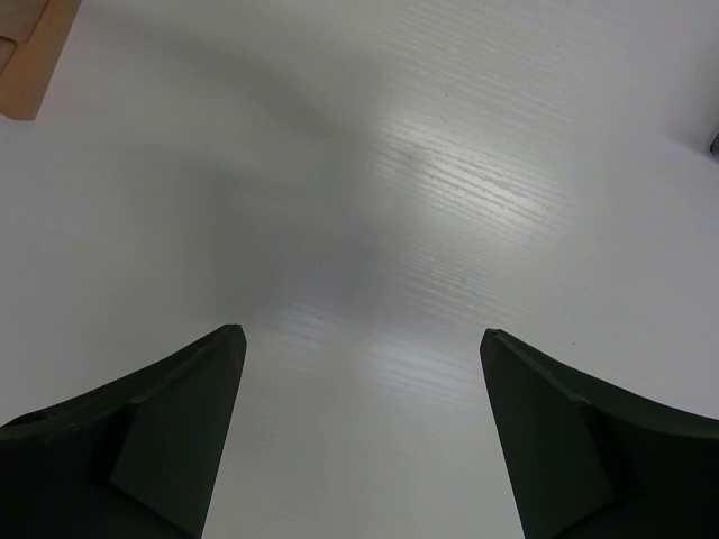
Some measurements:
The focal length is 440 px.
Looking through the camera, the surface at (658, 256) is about 24 centimetres away.
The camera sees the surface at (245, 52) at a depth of 20 centimetres.
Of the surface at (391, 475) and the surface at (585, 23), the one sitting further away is the surface at (391, 475).
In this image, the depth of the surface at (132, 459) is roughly 8 centimetres.
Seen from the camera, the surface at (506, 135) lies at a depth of 22 centimetres.
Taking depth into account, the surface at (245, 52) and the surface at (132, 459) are 18 centimetres apart.
